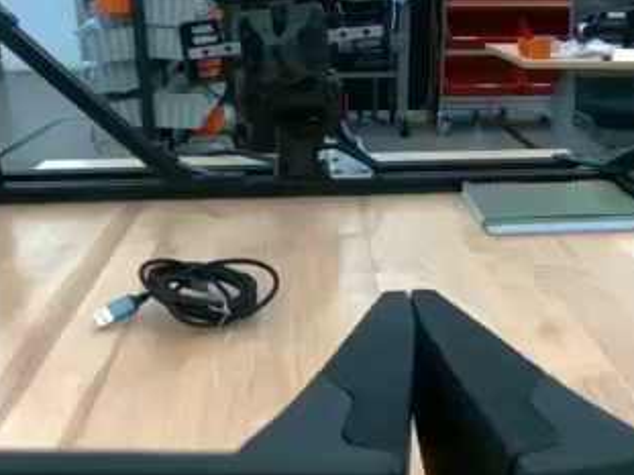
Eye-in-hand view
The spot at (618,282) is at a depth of 0.52m.
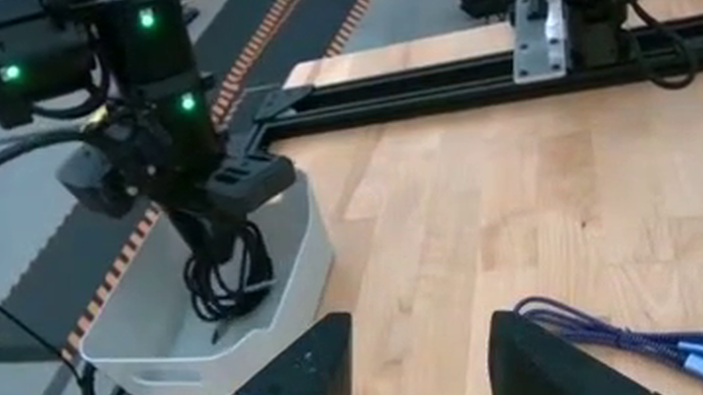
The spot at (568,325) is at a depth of 0.42m.
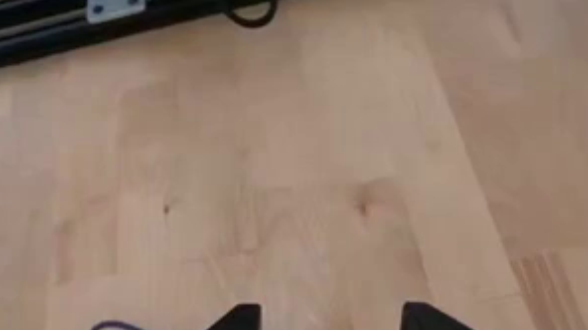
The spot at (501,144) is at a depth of 0.42m.
